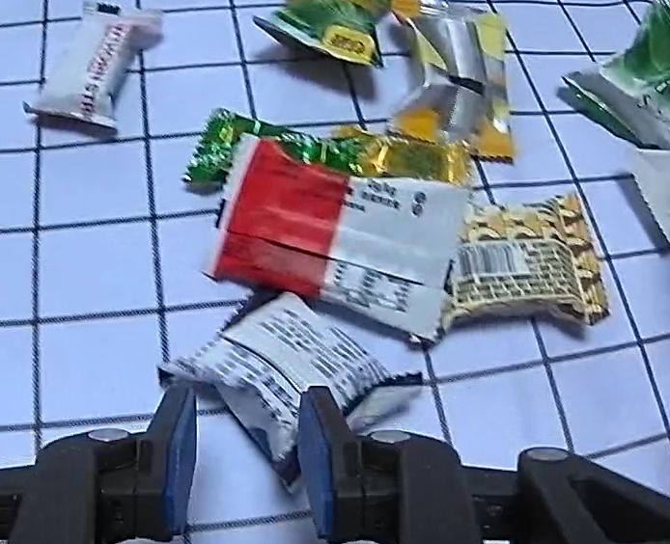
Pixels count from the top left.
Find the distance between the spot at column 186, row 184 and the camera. The spot at column 186, row 184 sits about 247 millimeters away.
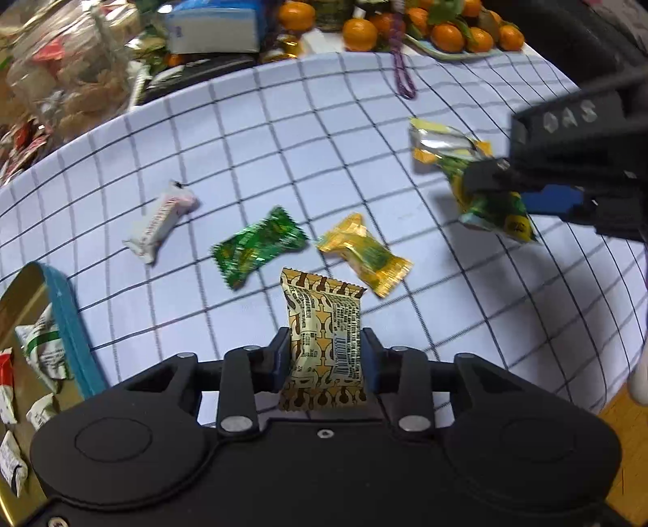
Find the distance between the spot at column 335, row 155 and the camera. The spot at column 335, row 155 sits about 221 millimeters away.
